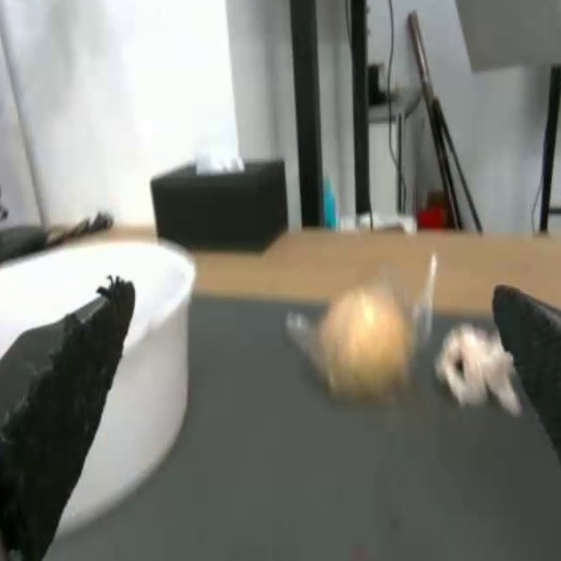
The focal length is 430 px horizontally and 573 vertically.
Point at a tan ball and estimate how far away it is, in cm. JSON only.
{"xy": [366, 328], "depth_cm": 34.9}
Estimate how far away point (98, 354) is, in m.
0.10
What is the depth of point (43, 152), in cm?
96.9
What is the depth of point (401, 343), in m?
0.35
